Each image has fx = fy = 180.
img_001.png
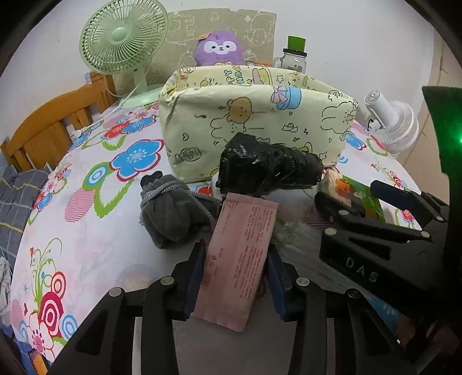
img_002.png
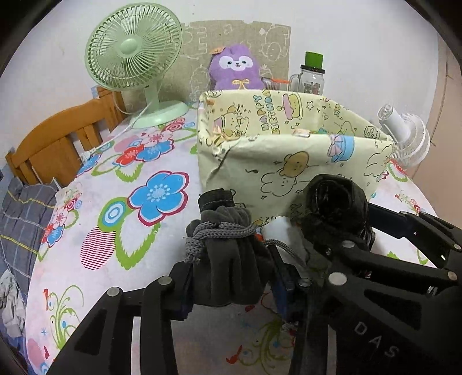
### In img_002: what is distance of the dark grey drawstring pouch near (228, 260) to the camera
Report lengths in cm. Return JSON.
{"value_cm": 7.5}

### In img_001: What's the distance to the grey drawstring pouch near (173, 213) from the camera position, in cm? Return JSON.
{"value_cm": 12.1}

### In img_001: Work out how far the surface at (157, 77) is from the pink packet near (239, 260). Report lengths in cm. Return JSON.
{"value_cm": 63.0}

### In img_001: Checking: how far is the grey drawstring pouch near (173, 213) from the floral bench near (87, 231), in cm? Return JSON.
{"value_cm": 11.8}

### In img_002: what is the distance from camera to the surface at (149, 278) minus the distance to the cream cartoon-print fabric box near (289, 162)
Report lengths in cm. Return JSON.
{"value_cm": 2.8}

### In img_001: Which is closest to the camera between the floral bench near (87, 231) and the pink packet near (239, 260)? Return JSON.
{"value": "pink packet"}

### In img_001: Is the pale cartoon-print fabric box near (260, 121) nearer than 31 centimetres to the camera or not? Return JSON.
{"value": true}

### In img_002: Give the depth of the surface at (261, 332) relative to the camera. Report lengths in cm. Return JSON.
{"value_cm": 10.8}

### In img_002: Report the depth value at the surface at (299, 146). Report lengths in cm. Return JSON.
{"value_cm": 10.2}

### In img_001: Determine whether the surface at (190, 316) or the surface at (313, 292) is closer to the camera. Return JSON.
{"value": "surface at (313, 292)"}

